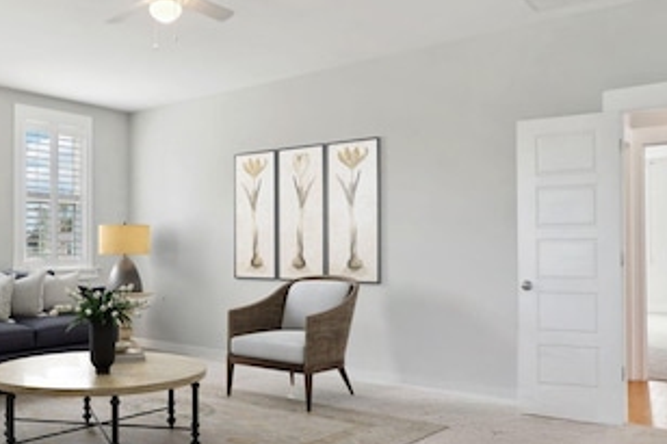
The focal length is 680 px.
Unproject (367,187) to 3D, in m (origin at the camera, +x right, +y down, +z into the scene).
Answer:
(0.25, -0.28, 5.88)

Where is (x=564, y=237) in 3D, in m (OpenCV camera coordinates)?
(1.49, 0.11, 4.89)

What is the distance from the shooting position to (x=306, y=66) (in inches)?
236

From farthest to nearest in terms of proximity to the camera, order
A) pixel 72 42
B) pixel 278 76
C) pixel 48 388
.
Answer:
1. pixel 278 76
2. pixel 72 42
3. pixel 48 388

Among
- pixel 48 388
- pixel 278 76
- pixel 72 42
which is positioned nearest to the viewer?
pixel 48 388

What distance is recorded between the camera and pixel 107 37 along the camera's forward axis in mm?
4924

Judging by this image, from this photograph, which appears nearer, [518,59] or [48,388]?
[48,388]

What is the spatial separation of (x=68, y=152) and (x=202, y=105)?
150 centimetres

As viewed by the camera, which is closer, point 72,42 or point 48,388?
point 48,388

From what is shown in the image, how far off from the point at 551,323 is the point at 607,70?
1714 millimetres

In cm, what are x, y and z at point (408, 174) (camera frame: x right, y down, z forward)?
(56, -37, 572)

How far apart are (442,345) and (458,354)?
13 centimetres

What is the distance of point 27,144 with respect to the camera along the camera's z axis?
6415 mm

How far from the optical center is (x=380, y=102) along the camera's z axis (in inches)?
231

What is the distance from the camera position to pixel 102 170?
722 cm

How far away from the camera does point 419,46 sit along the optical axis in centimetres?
561

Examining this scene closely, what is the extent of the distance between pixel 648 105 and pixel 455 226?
1482mm

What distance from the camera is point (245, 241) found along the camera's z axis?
21.8 ft

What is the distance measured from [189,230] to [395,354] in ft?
8.59

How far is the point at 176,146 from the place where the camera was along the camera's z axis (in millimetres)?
7159

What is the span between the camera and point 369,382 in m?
5.74

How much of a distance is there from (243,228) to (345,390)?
203cm

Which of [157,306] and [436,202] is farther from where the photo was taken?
[157,306]
